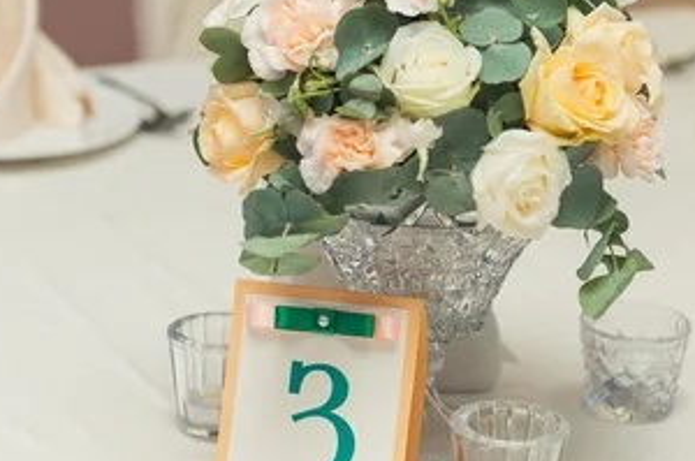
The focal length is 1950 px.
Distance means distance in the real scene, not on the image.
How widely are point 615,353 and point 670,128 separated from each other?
26.7 inches

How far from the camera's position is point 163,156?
5.61 feet

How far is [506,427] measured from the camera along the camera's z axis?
3.59 feet

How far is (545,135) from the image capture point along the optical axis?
1.01m

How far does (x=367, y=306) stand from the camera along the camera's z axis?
1.07 m

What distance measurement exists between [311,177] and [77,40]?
298 centimetres

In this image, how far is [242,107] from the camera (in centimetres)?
106

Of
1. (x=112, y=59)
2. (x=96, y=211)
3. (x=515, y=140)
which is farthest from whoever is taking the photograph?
(x=112, y=59)

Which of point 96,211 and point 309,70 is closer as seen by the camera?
point 309,70

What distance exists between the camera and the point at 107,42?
392 cm

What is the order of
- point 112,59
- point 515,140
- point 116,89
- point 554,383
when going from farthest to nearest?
point 112,59 > point 116,89 > point 554,383 > point 515,140

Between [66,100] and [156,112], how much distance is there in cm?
10

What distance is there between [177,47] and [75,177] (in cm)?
87

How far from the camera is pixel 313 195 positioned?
1.04m

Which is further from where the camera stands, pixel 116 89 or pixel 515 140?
pixel 116 89

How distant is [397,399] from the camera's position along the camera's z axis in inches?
42.1

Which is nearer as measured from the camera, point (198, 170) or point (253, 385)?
point (253, 385)

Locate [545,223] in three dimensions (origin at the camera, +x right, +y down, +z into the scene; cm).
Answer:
(10, 0, 100)

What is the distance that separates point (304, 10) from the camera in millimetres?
1021

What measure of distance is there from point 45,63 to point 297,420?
75 cm

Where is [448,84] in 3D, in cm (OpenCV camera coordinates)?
(5, -7, 100)

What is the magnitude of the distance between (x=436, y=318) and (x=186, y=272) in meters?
0.36

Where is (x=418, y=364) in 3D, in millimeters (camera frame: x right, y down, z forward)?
(39, 75, 1085)
